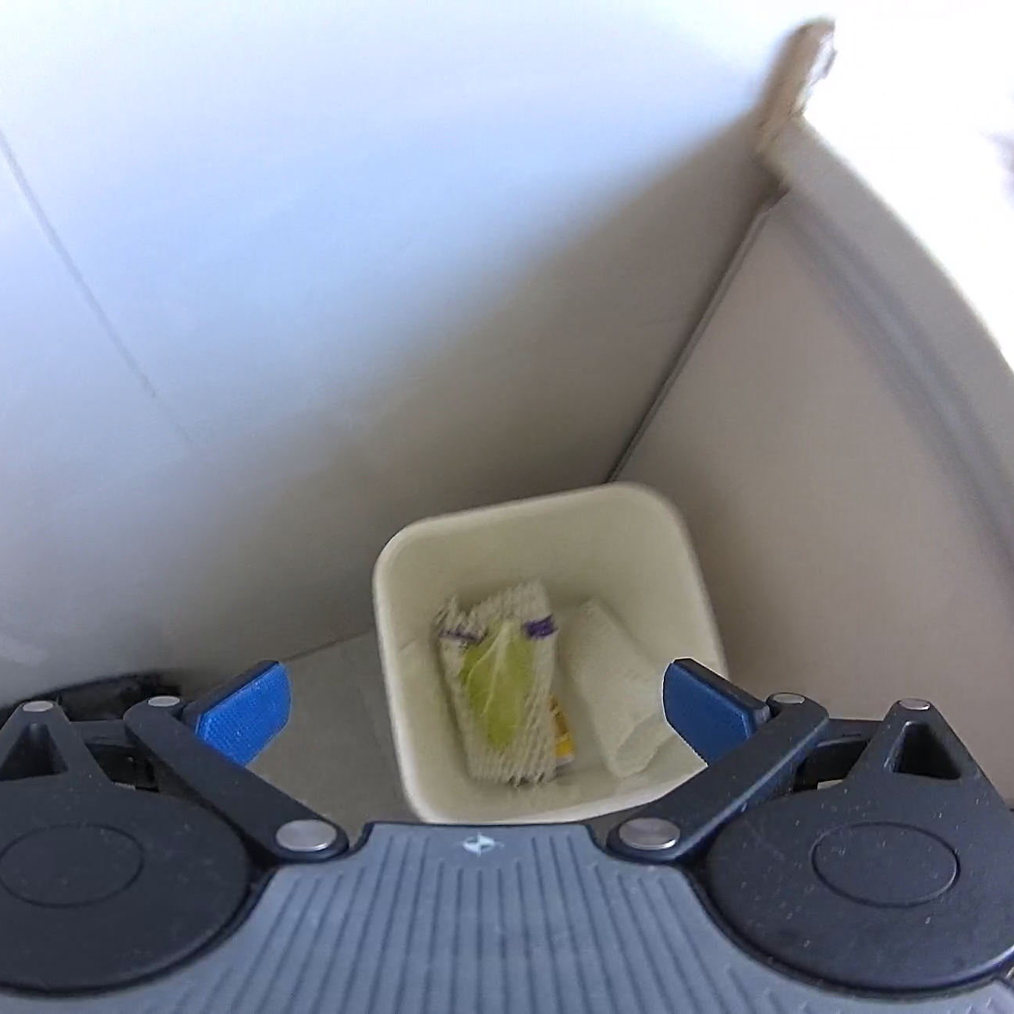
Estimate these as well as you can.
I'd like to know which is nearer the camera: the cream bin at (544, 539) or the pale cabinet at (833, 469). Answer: The pale cabinet
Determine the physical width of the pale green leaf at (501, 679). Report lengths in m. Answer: 0.059 m
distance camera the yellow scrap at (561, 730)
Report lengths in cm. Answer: 44.3 cm
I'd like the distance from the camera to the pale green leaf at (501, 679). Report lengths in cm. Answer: 43.8 cm
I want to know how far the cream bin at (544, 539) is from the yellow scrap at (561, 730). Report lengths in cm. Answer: 16.9 cm
